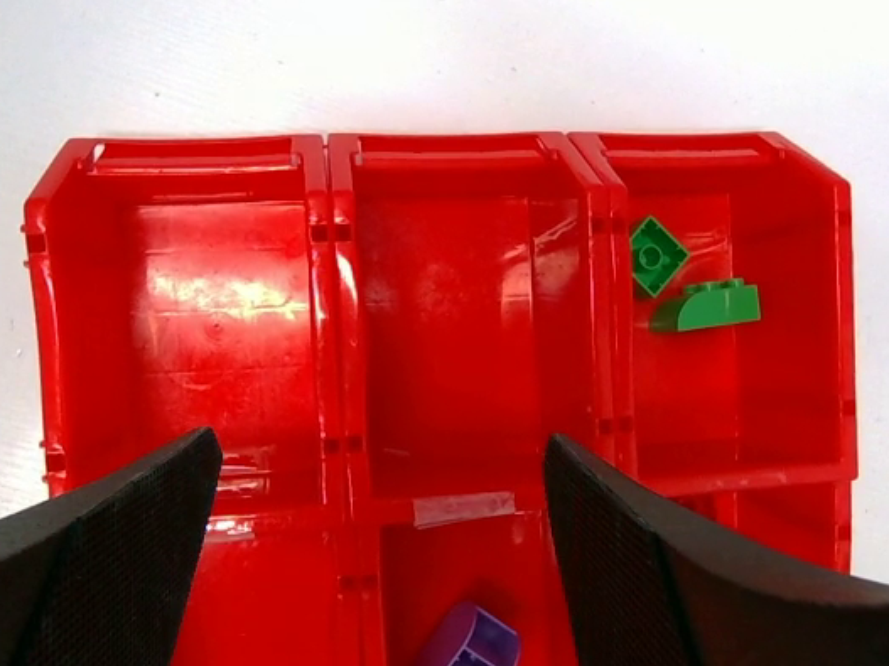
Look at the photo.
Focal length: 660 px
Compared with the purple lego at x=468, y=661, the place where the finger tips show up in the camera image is higher.
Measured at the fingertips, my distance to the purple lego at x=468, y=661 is 9 inches.
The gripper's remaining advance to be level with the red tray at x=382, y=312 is 7 inches.
